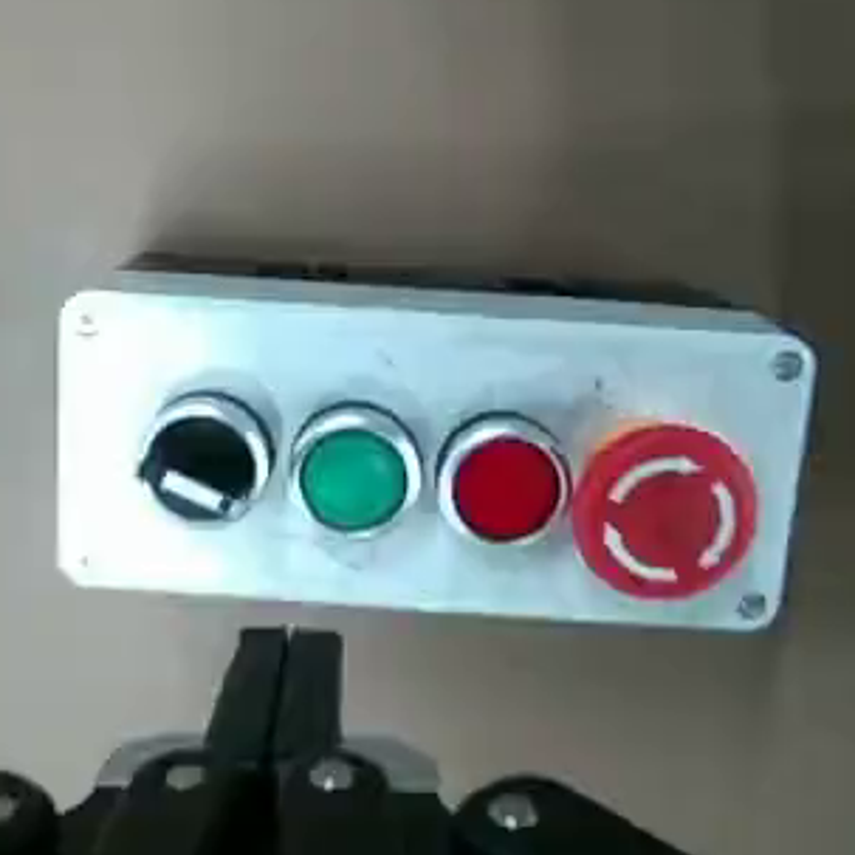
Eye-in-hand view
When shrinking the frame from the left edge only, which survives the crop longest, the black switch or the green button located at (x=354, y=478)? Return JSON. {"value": "the green button"}
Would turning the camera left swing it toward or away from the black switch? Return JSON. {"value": "toward"}
